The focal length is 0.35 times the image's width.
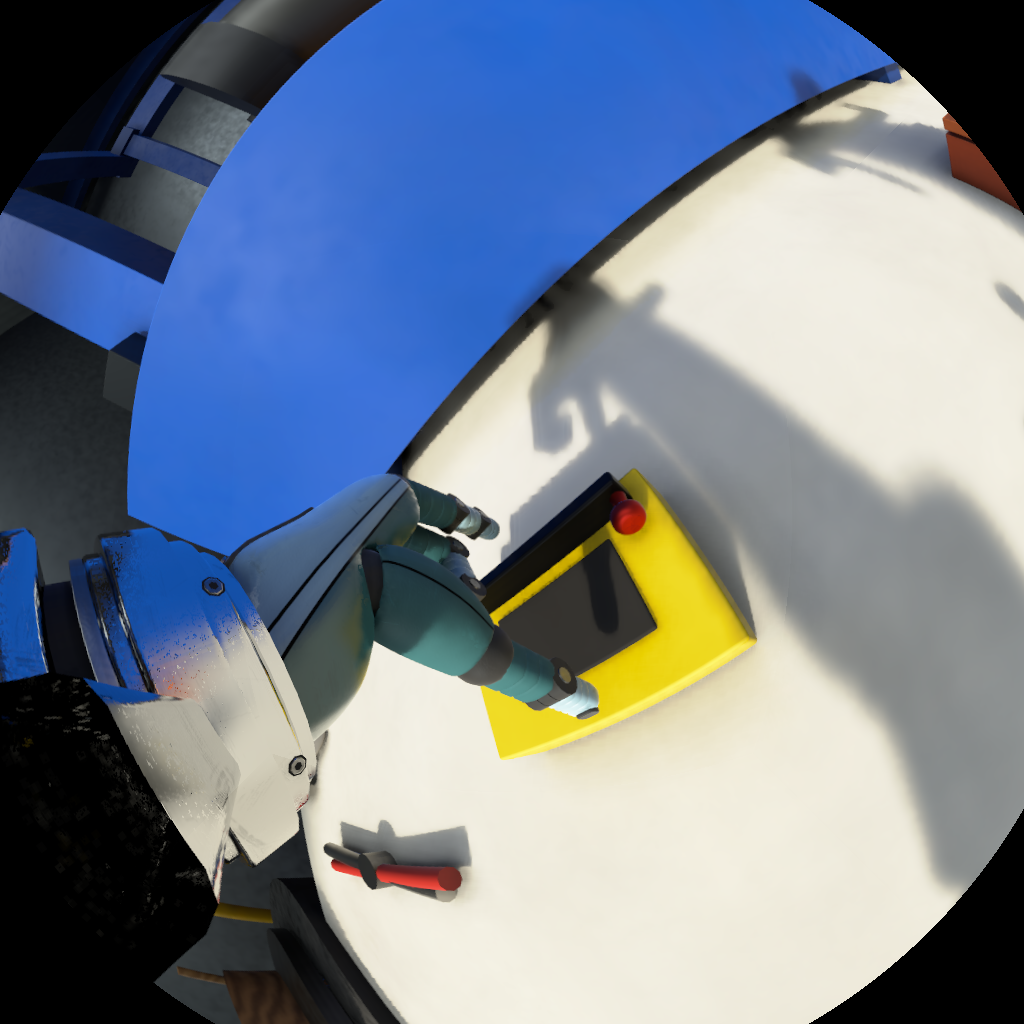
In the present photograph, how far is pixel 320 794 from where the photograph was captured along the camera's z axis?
14.29 inches

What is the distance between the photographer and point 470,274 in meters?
0.23

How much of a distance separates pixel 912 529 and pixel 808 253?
21.5cm

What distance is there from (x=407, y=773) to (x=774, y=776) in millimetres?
293

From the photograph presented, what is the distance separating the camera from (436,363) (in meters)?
0.28

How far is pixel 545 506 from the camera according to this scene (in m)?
0.26

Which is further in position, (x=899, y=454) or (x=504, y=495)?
(x=504, y=495)

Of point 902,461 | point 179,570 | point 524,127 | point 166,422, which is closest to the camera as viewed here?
point 179,570

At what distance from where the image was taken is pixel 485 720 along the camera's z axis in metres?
0.22

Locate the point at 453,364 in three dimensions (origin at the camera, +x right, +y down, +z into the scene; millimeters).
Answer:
(-50, -126, 284)

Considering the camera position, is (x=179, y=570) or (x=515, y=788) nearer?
(x=179, y=570)

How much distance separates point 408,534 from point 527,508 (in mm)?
175

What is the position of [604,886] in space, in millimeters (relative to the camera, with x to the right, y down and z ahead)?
(52, 210, 115)

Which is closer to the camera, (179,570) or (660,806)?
(179,570)

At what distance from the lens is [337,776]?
342mm

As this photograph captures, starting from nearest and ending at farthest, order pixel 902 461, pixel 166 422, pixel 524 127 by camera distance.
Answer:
1. pixel 902 461
2. pixel 524 127
3. pixel 166 422

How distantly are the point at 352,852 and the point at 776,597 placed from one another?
475mm

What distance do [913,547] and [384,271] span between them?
1.172 feet

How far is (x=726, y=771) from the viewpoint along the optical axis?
0.11 metres

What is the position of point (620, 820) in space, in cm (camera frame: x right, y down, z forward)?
(5.8, 16.4, 13.4)

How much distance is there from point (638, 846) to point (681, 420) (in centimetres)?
24.9

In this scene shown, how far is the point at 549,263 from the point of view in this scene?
0.779 ft

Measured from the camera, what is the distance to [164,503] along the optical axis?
0.882 feet
